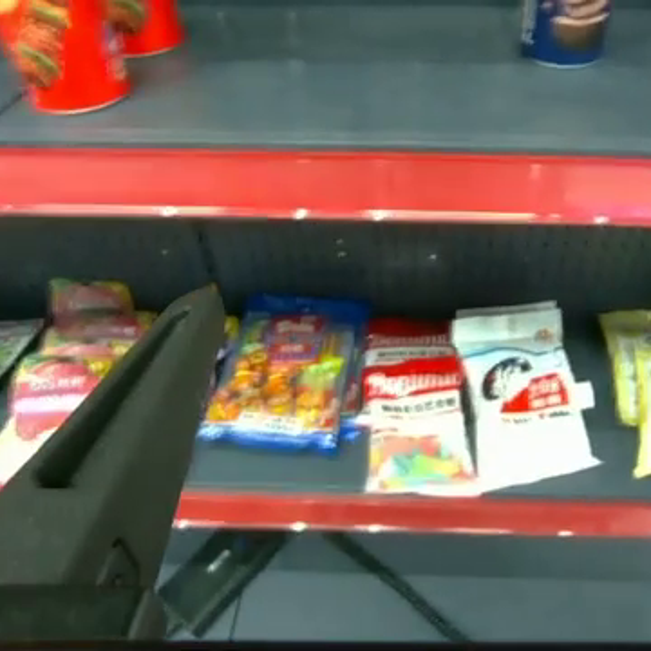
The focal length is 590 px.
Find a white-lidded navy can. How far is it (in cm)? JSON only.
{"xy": [570, 29], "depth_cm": 43.8}
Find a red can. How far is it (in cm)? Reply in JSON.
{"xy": [56, 35], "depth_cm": 36.9}
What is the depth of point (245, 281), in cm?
81.5
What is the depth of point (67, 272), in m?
0.818
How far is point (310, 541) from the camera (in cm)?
100.9
